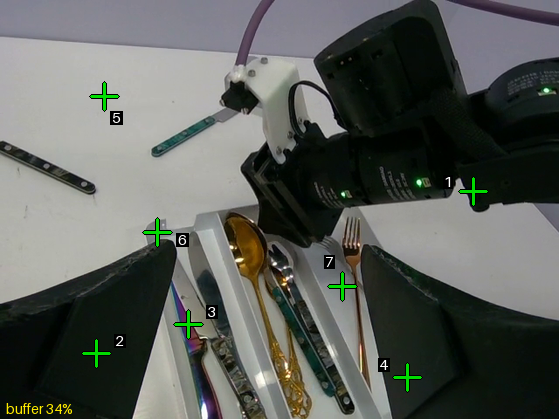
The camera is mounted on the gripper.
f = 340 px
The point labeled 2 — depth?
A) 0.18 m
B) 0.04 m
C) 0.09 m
C)
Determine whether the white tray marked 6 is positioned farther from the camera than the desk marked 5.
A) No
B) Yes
A)
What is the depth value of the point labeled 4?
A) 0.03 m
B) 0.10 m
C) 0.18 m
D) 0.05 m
B)
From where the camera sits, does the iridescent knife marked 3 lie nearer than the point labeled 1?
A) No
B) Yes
A)
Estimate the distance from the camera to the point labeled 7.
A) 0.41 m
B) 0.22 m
A)
